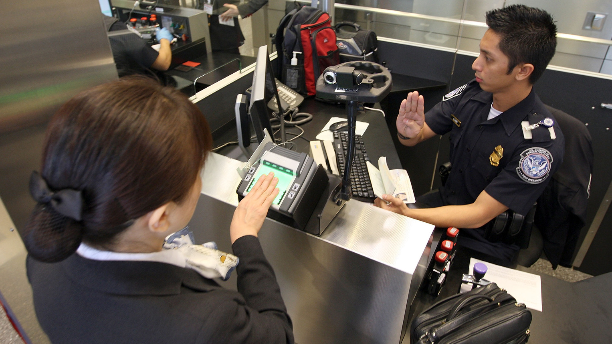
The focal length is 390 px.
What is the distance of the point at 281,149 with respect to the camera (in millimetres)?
1073

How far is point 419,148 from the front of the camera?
268cm

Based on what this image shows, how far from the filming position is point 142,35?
2.85 metres

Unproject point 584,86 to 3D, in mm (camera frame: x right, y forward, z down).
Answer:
(1426, 1992, -439)

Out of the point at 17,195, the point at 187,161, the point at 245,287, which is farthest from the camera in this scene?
the point at 17,195

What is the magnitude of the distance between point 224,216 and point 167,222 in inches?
21.9

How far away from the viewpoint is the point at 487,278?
134 centimetres

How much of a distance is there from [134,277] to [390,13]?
7.76 ft

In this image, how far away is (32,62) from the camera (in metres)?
1.06

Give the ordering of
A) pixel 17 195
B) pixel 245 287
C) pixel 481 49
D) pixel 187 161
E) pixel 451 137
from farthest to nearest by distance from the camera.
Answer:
pixel 451 137 → pixel 481 49 → pixel 17 195 → pixel 245 287 → pixel 187 161

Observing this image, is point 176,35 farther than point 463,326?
Yes

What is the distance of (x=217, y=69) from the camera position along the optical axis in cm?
211

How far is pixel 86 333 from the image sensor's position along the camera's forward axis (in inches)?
24.5

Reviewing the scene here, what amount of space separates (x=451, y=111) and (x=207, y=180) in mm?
1242

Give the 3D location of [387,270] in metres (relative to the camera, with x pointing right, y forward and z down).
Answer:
(0.20, 0.95, 0.24)

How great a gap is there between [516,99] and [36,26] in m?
1.67

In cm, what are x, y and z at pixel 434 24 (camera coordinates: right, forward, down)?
(95, 289, -110)

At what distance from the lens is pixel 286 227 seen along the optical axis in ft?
3.58

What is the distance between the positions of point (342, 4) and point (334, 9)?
13 cm

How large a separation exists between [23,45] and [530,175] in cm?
169

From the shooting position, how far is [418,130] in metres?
1.89

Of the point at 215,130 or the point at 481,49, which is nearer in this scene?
the point at 481,49
